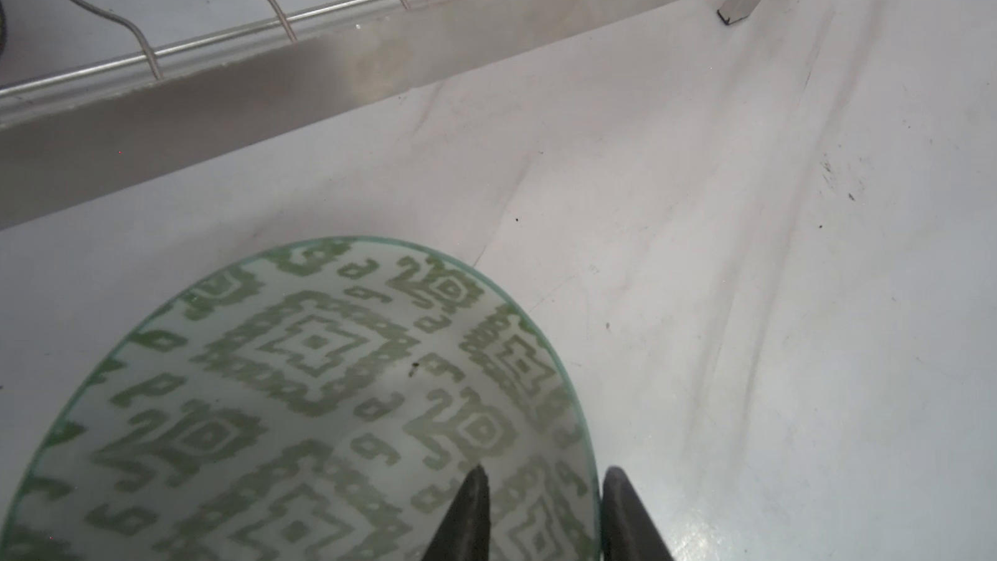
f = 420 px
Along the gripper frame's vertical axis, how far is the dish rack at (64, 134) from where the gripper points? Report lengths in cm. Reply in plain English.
Relative to where the jaws point in the wrist view, the dish rack is 7 cm up.
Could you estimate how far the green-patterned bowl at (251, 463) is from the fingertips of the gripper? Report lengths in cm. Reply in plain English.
Measured at the fingertips, my distance to the green-patterned bowl is 9 cm.
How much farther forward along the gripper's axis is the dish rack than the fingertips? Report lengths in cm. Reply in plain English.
The remaining forward travel before the fingers are even with the dish rack is 3 cm.
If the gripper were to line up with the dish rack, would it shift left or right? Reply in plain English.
The dish rack is positioned to the gripper's left.
